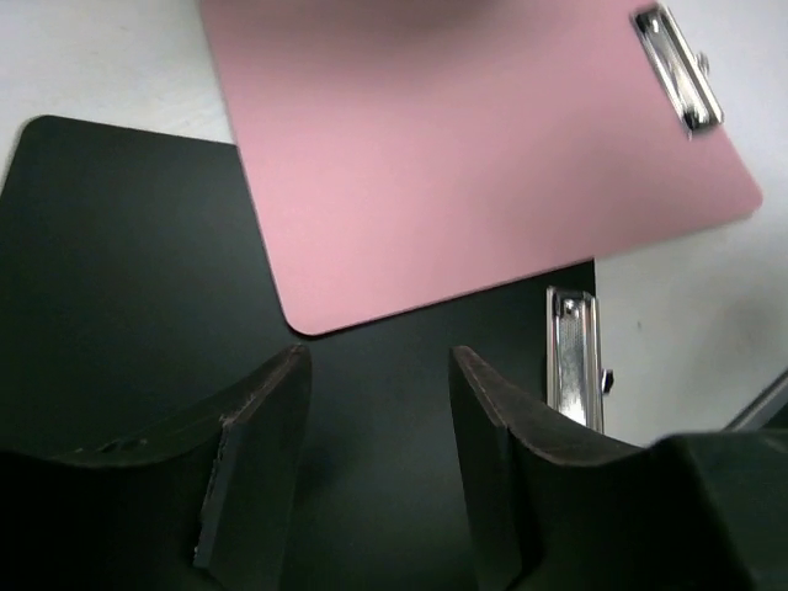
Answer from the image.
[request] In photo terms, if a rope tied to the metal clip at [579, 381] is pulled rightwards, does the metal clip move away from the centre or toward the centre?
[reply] away from the centre
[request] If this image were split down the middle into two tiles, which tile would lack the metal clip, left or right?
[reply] left
